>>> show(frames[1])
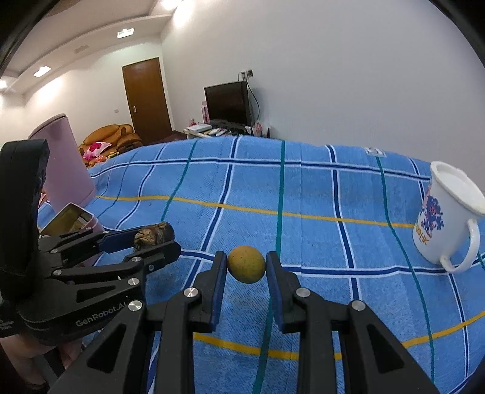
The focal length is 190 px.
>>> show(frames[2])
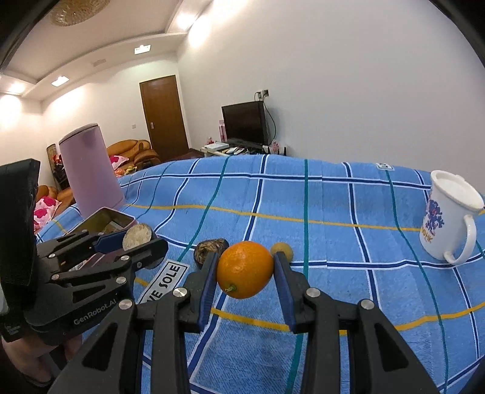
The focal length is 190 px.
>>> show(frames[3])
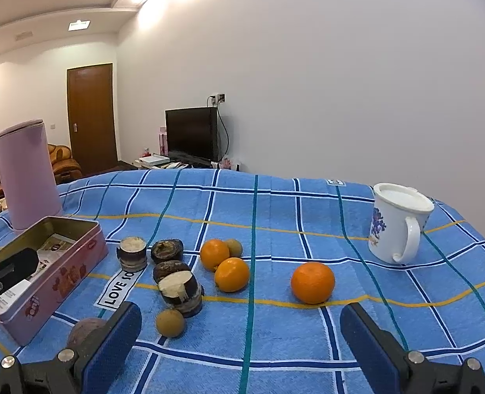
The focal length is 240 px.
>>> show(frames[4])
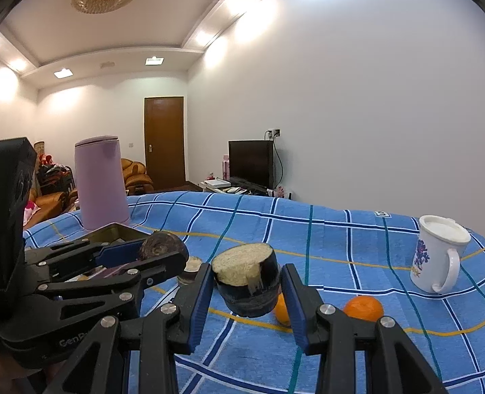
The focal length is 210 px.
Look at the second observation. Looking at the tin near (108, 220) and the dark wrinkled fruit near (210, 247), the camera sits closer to the dark wrinkled fruit.
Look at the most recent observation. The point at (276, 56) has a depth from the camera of 170.4cm.
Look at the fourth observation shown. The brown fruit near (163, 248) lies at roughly 15.4cm from the camera.
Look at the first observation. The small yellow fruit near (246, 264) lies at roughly 11.4cm from the camera.
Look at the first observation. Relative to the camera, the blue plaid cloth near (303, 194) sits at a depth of 23.9cm.
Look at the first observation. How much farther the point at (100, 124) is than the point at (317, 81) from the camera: 181.8cm.
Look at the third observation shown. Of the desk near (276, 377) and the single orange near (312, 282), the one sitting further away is the single orange.
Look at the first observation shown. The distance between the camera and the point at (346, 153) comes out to 23.7cm.
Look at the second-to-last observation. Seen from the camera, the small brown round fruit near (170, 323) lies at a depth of 18.3cm.
